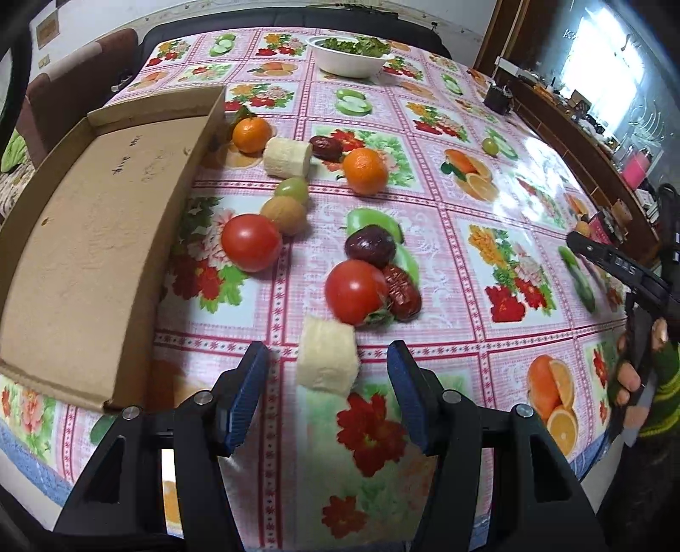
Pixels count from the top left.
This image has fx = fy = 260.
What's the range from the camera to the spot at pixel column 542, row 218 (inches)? That's 9.0 inches.
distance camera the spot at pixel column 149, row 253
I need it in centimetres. Around 10.3 centimetres.
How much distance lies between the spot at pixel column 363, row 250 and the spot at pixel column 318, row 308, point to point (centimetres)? Around 4.0 centimetres.
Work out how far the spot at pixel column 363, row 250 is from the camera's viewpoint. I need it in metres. It's roughly 0.141 metres from the lens.
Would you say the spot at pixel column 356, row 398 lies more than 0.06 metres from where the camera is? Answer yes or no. Yes
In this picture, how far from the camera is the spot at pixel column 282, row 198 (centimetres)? Approximately 15.0 centimetres.
